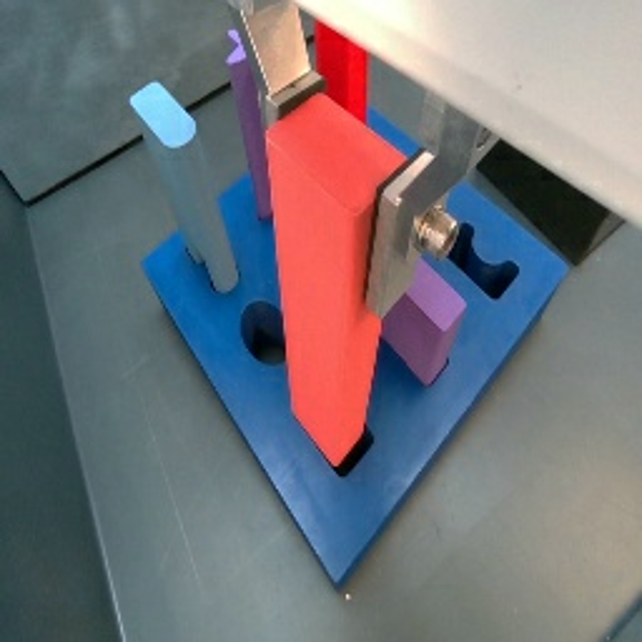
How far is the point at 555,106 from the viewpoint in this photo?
6.1 centimetres

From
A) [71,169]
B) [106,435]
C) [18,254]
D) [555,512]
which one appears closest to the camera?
[555,512]

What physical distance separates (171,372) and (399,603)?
21.6 cm

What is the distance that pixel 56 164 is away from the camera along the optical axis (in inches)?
16.60

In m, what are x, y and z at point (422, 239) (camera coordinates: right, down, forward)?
(0.032, -0.019, 0.116)

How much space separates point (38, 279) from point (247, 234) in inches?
8.76

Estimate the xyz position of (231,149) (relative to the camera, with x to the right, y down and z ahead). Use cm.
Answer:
(-9.0, -14.5, 43.4)

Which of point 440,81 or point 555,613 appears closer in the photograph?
point 440,81

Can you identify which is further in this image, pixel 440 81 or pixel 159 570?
pixel 159 570

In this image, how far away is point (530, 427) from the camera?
285 mm

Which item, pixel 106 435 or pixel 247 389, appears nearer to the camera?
pixel 247 389

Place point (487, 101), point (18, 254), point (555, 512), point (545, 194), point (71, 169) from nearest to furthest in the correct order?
point (487, 101) < point (555, 512) < point (545, 194) < point (18, 254) < point (71, 169)

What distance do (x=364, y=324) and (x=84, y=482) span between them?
25.1 cm

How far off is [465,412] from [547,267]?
110 mm

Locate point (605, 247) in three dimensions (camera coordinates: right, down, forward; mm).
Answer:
(259, -51, 345)

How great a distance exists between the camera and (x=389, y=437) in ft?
0.785

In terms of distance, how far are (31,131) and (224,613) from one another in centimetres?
40.9

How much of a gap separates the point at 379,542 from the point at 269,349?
14.0 centimetres

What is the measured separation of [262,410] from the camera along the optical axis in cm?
25.2

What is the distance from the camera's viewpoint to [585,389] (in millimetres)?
293

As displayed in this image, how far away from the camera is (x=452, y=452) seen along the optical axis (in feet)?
0.924

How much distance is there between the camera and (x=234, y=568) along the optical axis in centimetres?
26.1

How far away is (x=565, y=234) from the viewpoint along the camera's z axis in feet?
1.105
